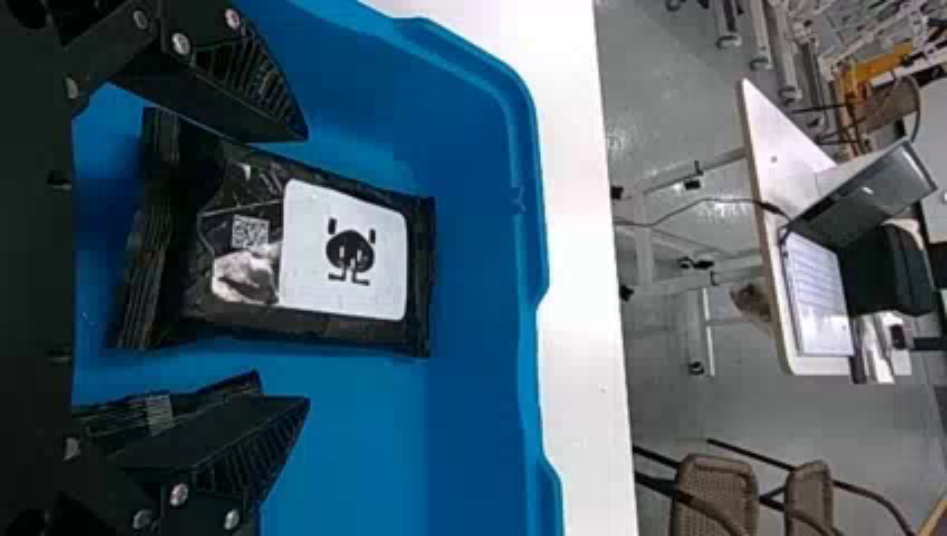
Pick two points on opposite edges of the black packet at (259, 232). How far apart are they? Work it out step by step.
Real size ≈ 13.7 cm
Opposite edges: (133, 227), (434, 241)
Size in pixels = √((434 - 133)² + (241 - 227)²) = 301 px
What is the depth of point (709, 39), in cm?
290.6
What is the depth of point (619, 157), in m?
1.991
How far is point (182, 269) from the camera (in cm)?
17.9
